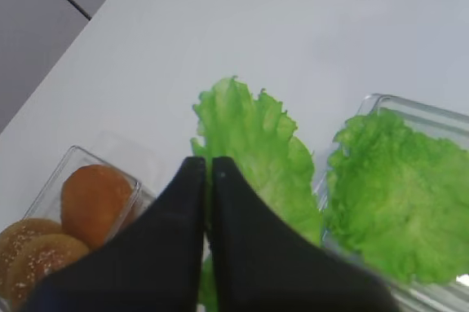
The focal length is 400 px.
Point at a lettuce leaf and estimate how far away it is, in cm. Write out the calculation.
Location: (397, 211)
Edges: (396, 114), (396, 279)
Size in the image = 279 - 114 = 165 px
True size ≈ 12.2 cm
Distance from the camera = focal length × true size / size in the image = 400 × 12.2 / 165 = 29.6 cm
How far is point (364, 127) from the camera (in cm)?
29.2
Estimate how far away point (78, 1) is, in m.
1.07
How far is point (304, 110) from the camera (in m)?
0.43
